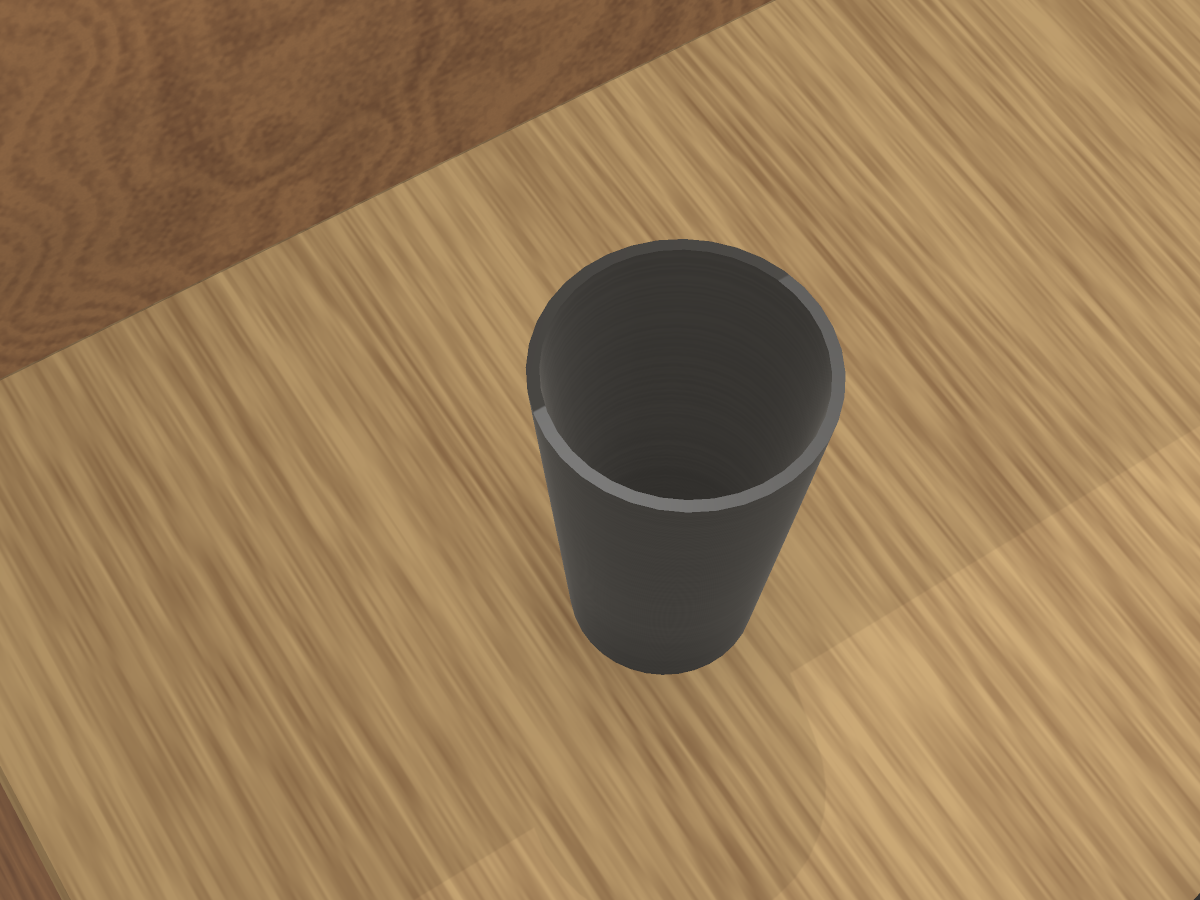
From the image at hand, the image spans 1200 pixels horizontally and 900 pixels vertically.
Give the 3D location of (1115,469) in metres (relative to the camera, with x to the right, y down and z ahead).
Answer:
(0.145, 0.005, 0.577)

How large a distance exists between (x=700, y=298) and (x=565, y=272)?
0.125 meters

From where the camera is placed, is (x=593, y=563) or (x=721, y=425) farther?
(x=721, y=425)

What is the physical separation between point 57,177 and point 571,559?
0.666ft

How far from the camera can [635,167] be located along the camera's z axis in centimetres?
62.5

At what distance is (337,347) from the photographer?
1.942 feet

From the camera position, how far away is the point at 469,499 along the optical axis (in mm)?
569

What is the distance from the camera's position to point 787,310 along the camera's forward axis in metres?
0.474

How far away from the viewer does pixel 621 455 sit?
53.6 cm

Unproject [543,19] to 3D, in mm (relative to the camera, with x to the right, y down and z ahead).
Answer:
(-18, -139, 665)

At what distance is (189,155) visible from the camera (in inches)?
24.33

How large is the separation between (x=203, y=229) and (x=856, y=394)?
215 millimetres

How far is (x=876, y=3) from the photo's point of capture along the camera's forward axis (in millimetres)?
659

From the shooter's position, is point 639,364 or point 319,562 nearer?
point 639,364

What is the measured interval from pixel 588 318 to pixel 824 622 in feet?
0.404

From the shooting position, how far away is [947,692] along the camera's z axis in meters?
0.543
